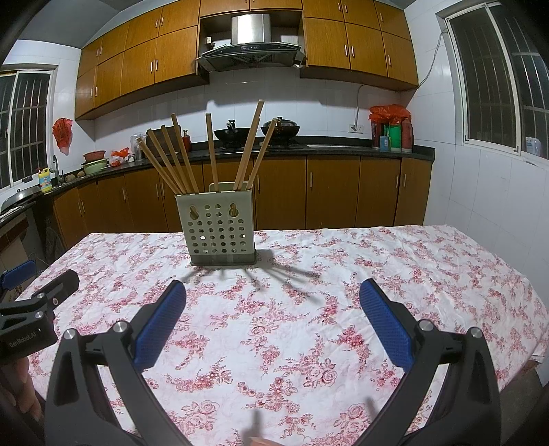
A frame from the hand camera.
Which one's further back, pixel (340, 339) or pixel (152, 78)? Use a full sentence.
Between pixel (340, 339) and pixel (152, 78), the one lying at greater depth is pixel (152, 78).
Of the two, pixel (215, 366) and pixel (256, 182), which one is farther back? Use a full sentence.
Of pixel (215, 366) and pixel (256, 182), the one with the larger depth is pixel (256, 182).
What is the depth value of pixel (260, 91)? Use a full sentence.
Pixel (260, 91) appears at a camera distance of 1.75 m.
